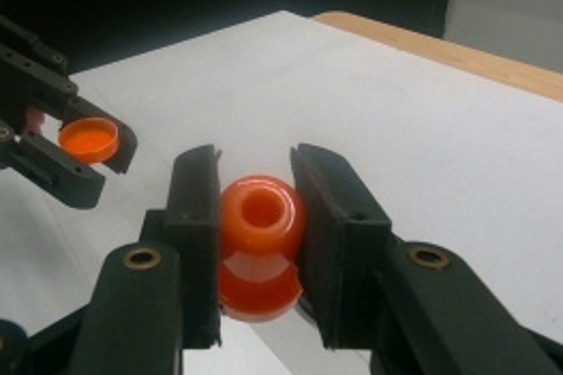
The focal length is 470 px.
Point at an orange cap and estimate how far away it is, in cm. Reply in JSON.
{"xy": [88, 136], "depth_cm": 21.1}
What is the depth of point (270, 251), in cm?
8.1
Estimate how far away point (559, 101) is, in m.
0.382
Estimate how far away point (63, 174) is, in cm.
19.4
